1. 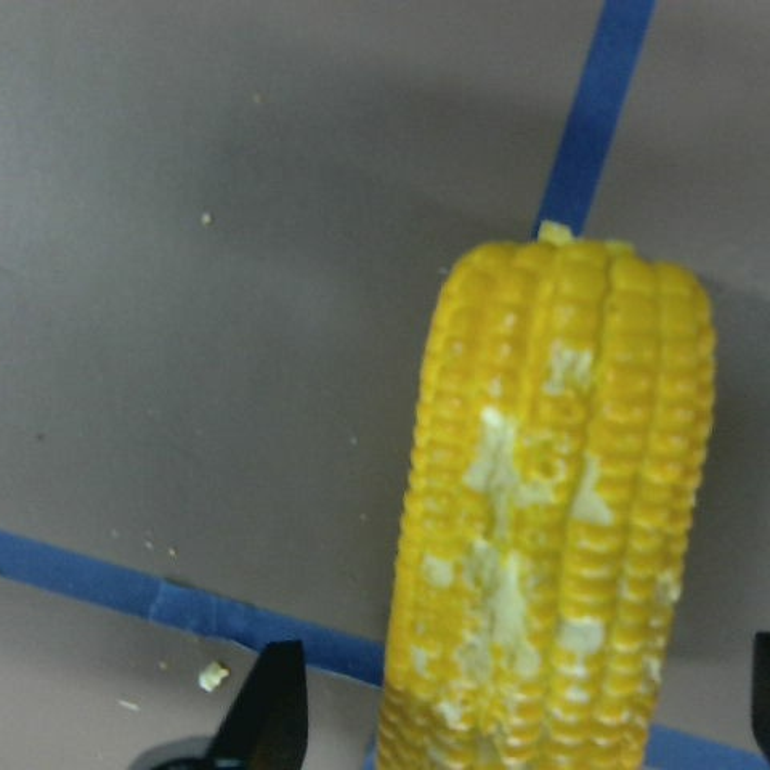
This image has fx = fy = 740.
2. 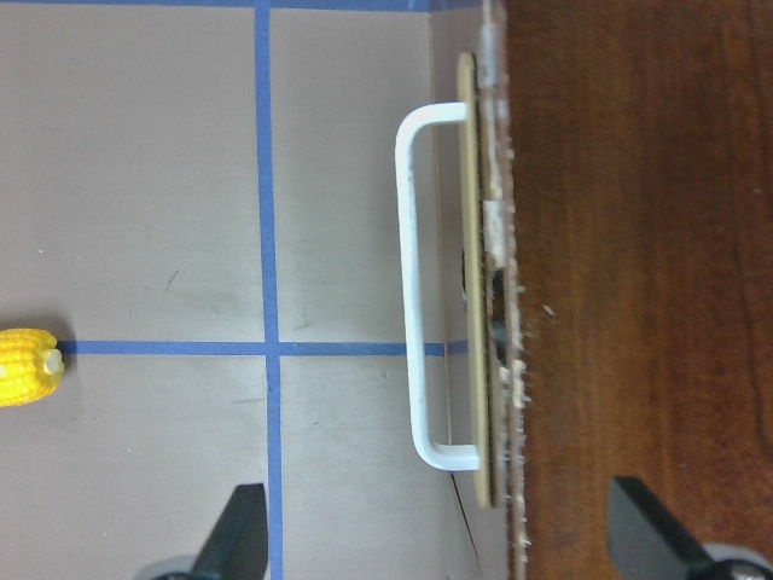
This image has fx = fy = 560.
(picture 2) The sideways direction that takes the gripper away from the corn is right.
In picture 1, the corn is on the right.
